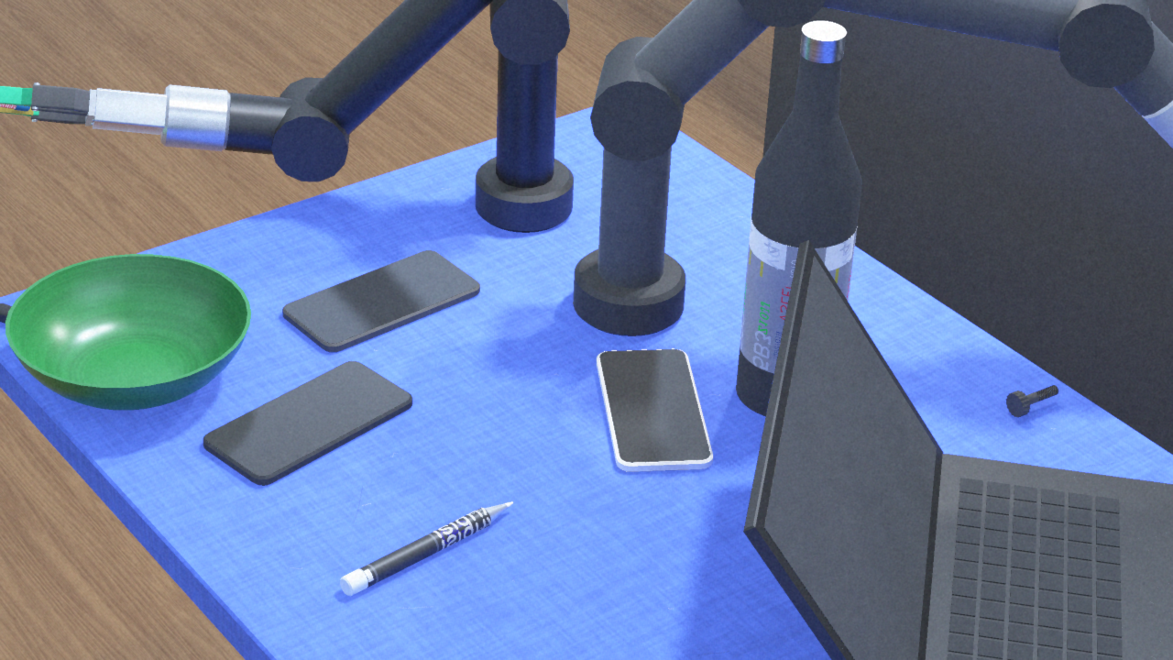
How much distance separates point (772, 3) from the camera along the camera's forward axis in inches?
64.87

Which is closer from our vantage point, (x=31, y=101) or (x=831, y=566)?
(x=831, y=566)

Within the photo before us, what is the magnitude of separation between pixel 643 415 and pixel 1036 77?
507 millimetres

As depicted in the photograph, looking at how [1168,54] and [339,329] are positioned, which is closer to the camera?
[1168,54]

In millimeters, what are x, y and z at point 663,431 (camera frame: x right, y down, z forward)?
(56, 74, 1698)

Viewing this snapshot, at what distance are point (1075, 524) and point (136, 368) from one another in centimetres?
69.5

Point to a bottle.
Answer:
(798, 208)

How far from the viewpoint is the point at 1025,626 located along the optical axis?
5.006 ft

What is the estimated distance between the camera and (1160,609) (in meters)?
1.547

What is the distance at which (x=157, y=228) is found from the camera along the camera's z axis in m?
3.204

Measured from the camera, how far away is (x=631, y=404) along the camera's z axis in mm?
1724

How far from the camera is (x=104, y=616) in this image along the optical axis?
2.537 meters

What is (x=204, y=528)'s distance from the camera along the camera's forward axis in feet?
5.242

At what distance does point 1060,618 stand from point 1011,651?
0.167ft

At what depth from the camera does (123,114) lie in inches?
73.84

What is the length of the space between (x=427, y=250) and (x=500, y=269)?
0.202 feet

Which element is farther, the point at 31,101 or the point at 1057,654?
the point at 31,101

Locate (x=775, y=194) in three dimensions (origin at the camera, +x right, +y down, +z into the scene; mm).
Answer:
(132, -94, 1633)

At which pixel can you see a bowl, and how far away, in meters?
(128,329), 1.781 meters
